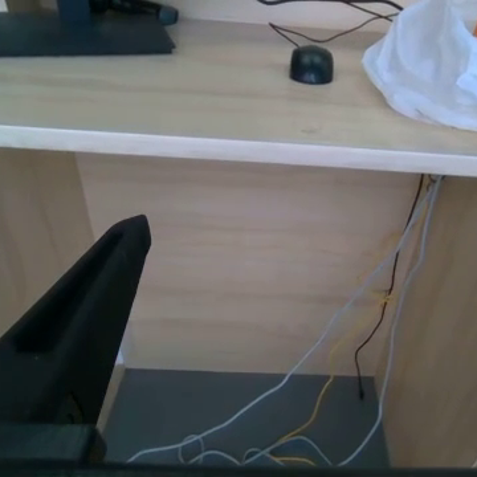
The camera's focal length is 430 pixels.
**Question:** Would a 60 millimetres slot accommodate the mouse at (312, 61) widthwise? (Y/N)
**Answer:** Y

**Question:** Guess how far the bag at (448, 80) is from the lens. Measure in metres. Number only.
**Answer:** 0.369

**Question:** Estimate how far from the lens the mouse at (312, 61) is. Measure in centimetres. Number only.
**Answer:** 49.0

